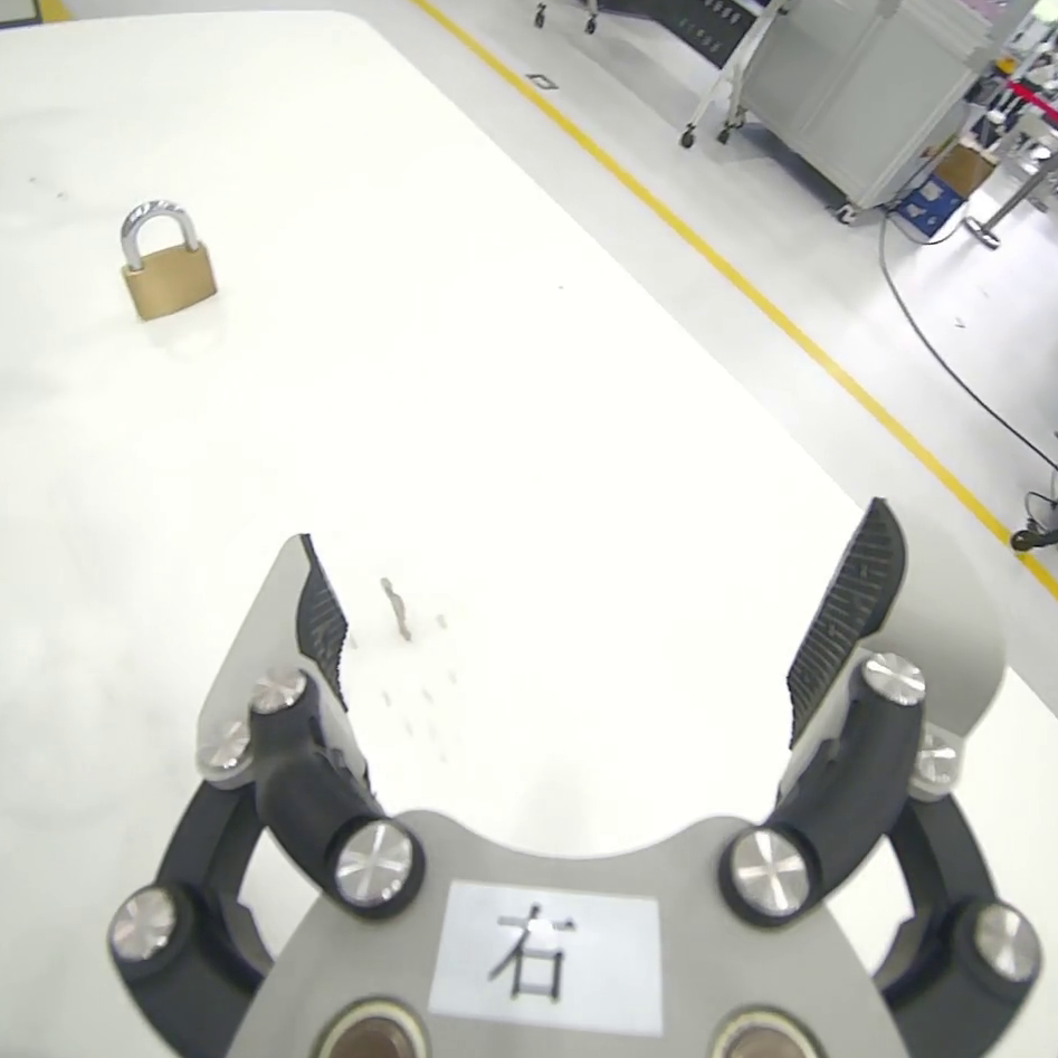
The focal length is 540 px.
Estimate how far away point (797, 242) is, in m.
2.389
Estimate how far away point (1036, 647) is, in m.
1.556
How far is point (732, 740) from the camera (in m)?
0.278
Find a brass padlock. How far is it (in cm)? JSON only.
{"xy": [171, 278], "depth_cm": 28.6}
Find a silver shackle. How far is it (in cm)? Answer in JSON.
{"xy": [151, 209], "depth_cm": 26.2}
